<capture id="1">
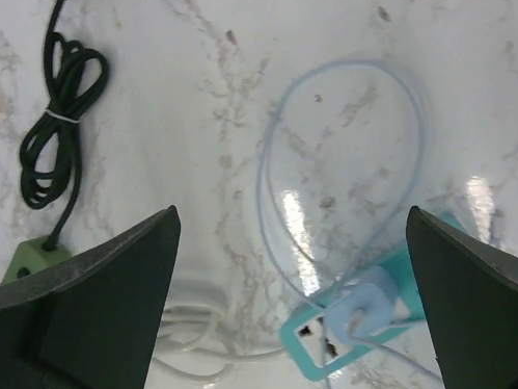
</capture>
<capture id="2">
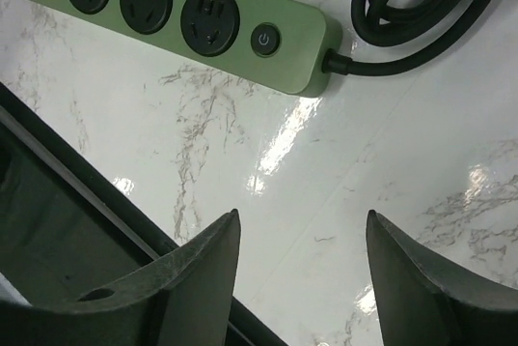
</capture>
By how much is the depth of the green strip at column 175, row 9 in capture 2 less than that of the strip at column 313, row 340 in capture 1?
90 mm
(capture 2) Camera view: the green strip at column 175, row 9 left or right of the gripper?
left
